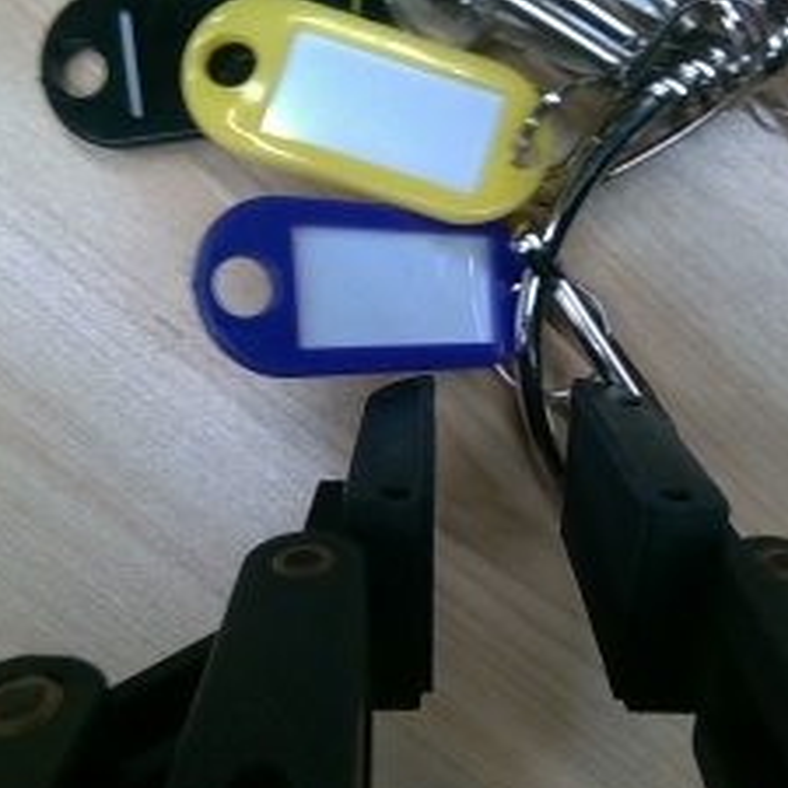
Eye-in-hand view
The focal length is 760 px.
- I'm about to grab the blue tag at x=344, y=285. How wide is it?
(A) 43 mm
(B) 76 mm
(C) 24 mm
- C
- what length is the blue tag at x=344, y=285
(A) 45 mm
(B) 81 mm
- A
- Please estimate how far the blue tag at x=344, y=285 lies from the yellow tag at x=334, y=96.
(A) 25 mm
(B) 38 mm
- A
- From the camera, how far is the yellow tag at x=334, y=96?
(A) 206 mm
(B) 24 mm
(C) 50 mm
(D) 101 mm
- D
